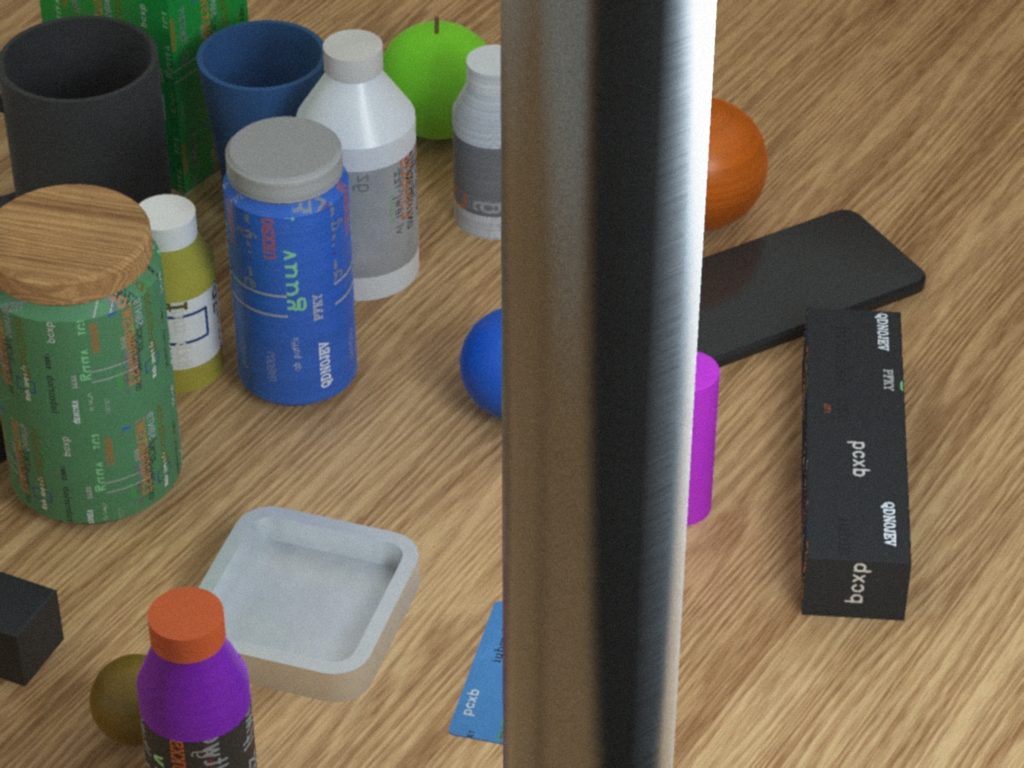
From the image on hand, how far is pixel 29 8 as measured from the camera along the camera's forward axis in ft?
5.355

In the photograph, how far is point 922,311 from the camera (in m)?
1.402

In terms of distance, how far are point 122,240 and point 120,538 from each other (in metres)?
0.153

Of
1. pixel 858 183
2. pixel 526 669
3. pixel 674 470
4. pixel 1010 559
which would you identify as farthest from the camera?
pixel 858 183

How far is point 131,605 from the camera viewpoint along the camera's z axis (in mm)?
1232

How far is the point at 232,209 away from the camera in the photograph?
127.2cm

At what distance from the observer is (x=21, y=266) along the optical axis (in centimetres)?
118.7

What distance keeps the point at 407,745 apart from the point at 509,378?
1.853 feet

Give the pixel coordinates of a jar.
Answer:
[85,356]

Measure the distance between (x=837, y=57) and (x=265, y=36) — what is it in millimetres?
361

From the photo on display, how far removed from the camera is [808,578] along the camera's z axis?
1.212 meters

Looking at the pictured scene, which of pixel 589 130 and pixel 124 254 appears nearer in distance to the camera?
pixel 589 130

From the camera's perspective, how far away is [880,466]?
4.103 ft

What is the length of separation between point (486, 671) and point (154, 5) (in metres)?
0.429

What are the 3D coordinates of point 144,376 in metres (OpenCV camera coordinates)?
(-0.169, -0.003, 1.230)

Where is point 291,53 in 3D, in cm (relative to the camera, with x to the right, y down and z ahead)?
(-11.9, -17.8, 143.7)

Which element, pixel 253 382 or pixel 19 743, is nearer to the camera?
pixel 19 743

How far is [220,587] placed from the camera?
4.011ft
